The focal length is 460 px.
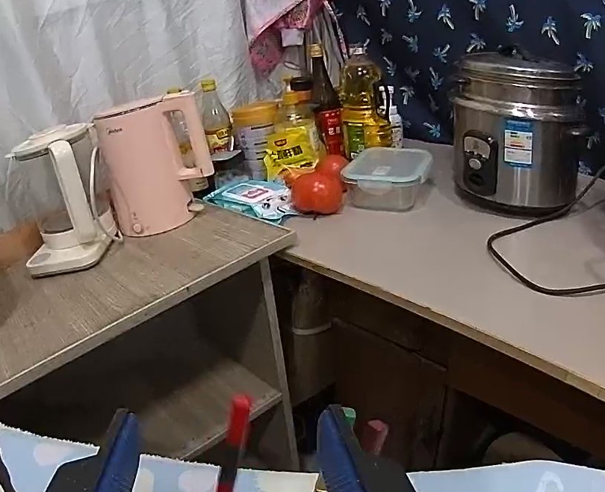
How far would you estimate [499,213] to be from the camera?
773mm

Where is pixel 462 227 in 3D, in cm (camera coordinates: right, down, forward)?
(26.6, -3.5, 73.8)

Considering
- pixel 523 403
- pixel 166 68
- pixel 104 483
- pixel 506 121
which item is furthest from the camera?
pixel 166 68

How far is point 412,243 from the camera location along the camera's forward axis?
2.319 ft

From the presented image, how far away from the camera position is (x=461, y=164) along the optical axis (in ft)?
2.57

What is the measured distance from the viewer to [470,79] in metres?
0.72

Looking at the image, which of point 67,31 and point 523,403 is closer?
point 523,403

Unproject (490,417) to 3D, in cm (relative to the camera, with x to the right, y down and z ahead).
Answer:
(39.9, 33.4, 85.4)

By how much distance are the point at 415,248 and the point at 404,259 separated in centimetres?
3.7

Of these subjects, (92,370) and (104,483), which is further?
(92,370)

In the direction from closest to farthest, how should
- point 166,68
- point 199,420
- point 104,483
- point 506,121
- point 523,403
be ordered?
point 104,483 < point 523,403 < point 506,121 < point 199,420 < point 166,68

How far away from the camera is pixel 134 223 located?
77.8cm

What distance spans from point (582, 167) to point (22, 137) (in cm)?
117.5

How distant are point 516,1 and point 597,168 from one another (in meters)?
0.40

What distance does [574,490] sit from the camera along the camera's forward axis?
0.986 feet

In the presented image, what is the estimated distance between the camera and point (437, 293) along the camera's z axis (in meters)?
0.58

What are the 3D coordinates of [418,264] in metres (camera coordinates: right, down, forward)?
(0.167, 0.023, 0.651)

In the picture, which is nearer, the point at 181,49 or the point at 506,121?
the point at 506,121

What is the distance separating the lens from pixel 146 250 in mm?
728

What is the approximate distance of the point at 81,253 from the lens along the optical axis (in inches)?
27.43

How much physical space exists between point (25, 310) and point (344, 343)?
0.60 metres

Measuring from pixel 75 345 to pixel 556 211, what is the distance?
30.80 inches

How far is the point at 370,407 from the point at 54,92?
35.59 inches
